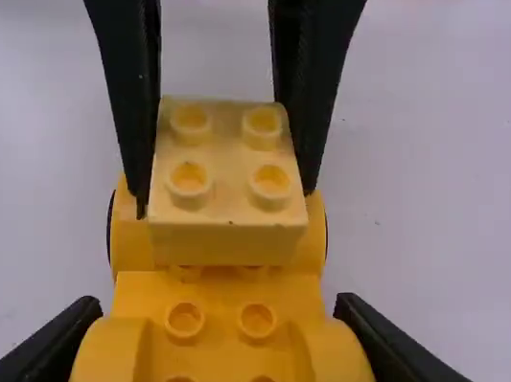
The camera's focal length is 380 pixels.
what move, relative to the hand itself, reaches the pale brick seen at 227,175
Give it in inches.
Answer:
0.0 in to the right; 1.5 in up; 0.2 in forward.
